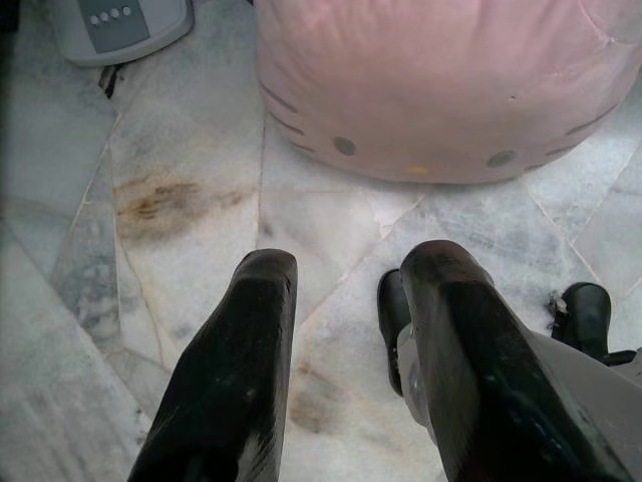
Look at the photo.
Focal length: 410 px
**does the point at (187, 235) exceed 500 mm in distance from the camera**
yes

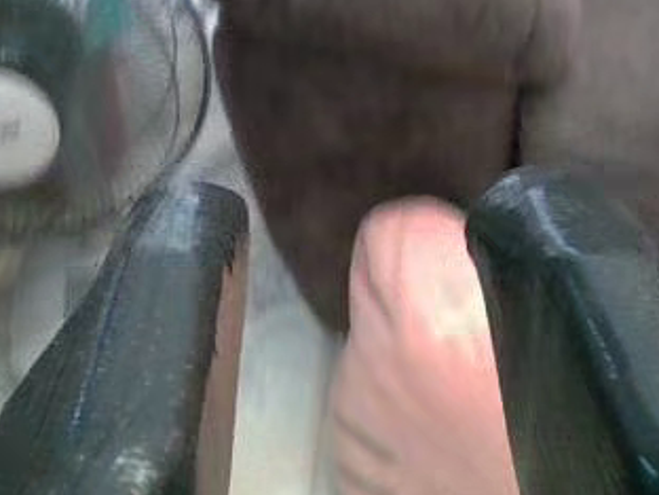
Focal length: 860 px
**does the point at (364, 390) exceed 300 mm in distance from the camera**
yes

